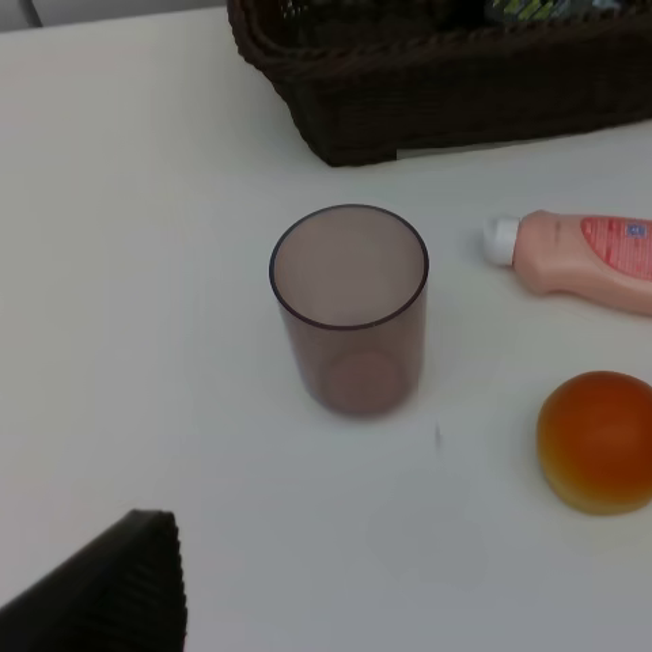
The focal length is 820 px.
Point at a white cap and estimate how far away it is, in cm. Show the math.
Pixel: (501, 231)
Endpoints: (495, 262), (503, 220)
Apparent span = sqrt((503 - 495)^2 + (262 - 220)^2) = 43 px
Real span ≈ 2.5 cm
Distance = focal length * real span / apparent span = 820 * 2.5 / 43 = 47.7 cm
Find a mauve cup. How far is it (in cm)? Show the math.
Pixel: (351, 265)
Endpoints: (281, 310), (424, 310)
Apparent span = 424 - 281 = 143 px
Real span ≈ 6.1 cm
Distance = focal length * real span / apparent span = 820 * 6.1 / 143 = 35.0 cm
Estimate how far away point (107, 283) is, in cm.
46.7
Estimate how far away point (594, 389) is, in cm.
38.7
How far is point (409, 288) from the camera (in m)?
0.368
